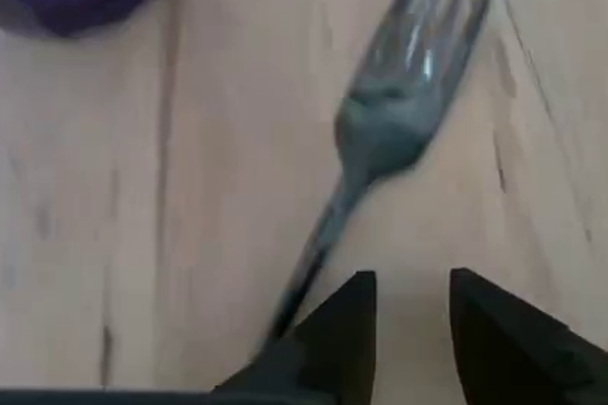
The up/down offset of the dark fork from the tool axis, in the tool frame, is 37 millimetres up.
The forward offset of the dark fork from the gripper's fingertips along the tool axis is 22 millimetres.
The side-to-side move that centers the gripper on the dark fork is 4 millimetres left.
